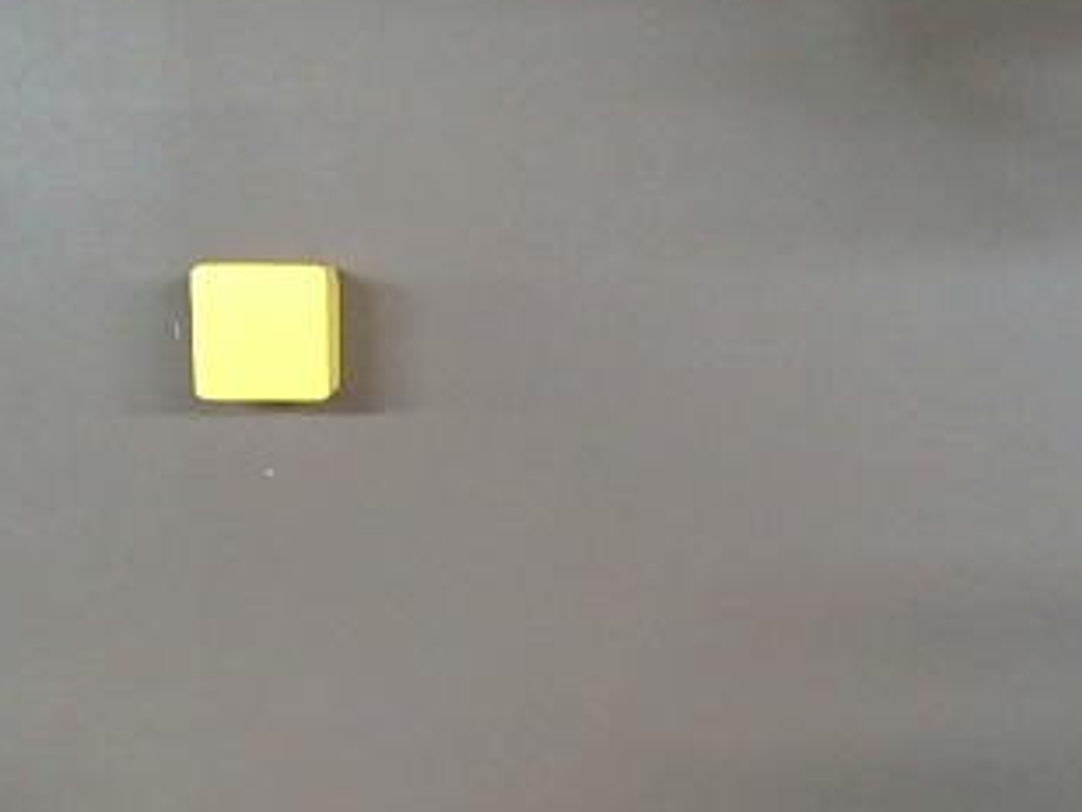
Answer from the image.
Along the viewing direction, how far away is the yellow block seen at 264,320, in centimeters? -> 50
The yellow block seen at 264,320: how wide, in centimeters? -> 5
